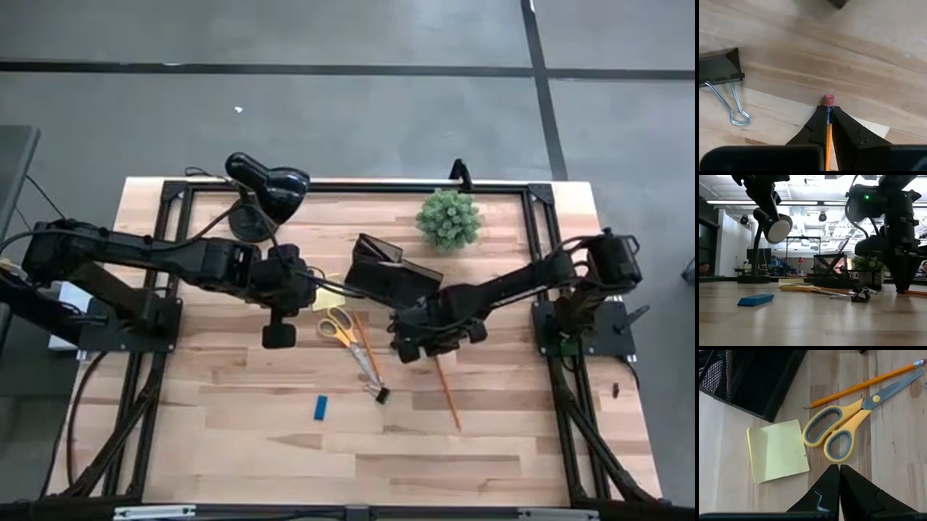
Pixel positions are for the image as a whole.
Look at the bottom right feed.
distance from camera to the surface at 738,365: 0.266 m.
camera range to the surface at 820,355: 0.300 m.
the surface at 791,504 distance to camera: 0.269 m.
depth at the surface at 765,455: 0.282 m.
estimated depth of the surface at 771,498: 0.274 m.
the surface at 825,493 z distance from camera: 0.070 m.
depth at the surface at 719,511: 0.283 m.
